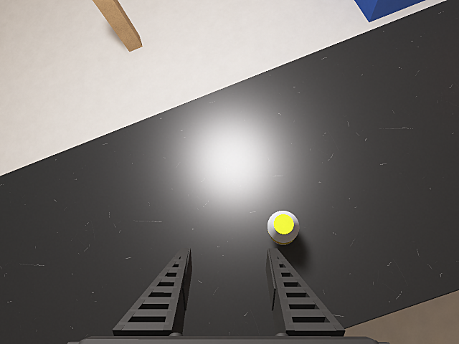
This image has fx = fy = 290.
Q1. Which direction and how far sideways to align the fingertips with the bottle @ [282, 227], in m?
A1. Something like 0.081 m to the right.

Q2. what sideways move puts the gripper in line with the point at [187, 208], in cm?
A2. Just about 8.5 cm to the left.

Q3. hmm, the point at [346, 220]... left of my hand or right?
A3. From what I can see, right.

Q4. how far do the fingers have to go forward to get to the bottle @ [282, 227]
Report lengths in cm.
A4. 23.7 cm along the approach axis.

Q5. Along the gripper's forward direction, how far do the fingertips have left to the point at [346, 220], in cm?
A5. Approx. 31.8 cm.

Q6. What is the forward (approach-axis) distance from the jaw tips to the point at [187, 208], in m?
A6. 0.373 m from the fingertips.

